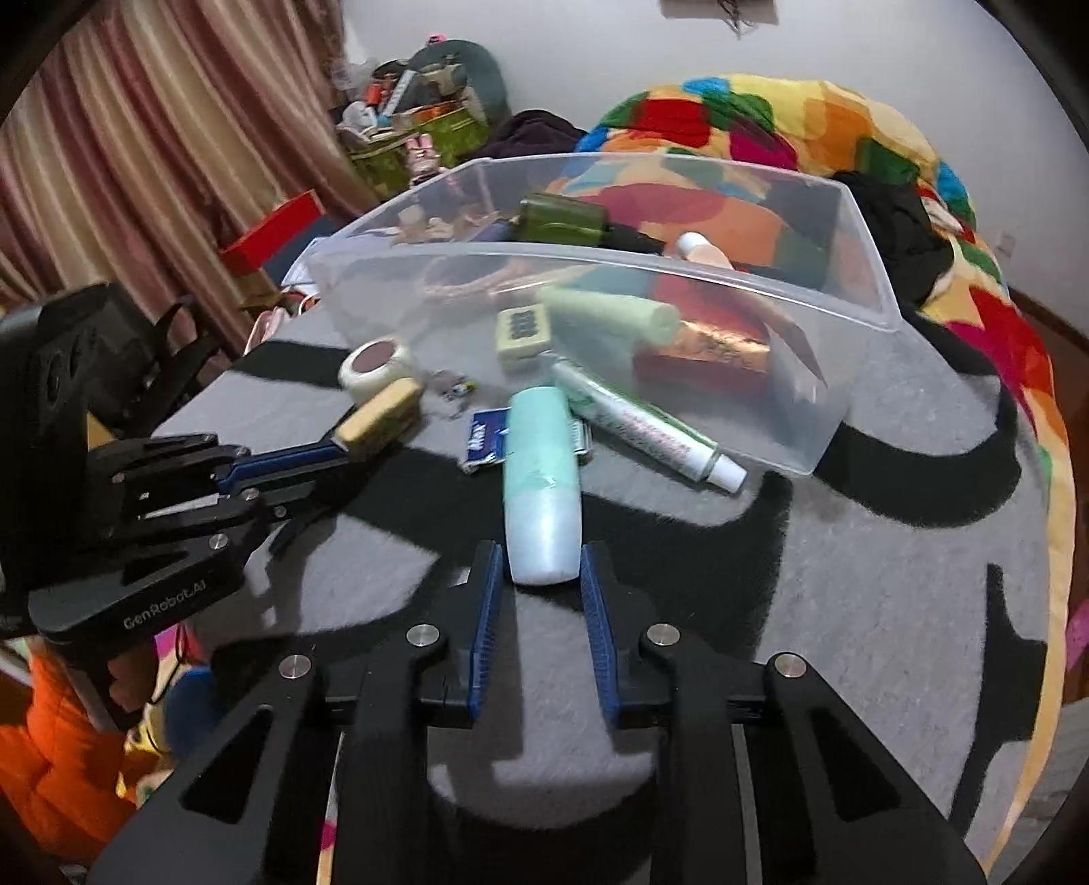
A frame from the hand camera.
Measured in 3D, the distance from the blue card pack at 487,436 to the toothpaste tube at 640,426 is 6.0 centimetres.
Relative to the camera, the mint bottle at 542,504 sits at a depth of 12.8 centimetres.
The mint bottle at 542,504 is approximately 2.5 centimetres in width.
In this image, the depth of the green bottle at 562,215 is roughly 23.0 centimetres.
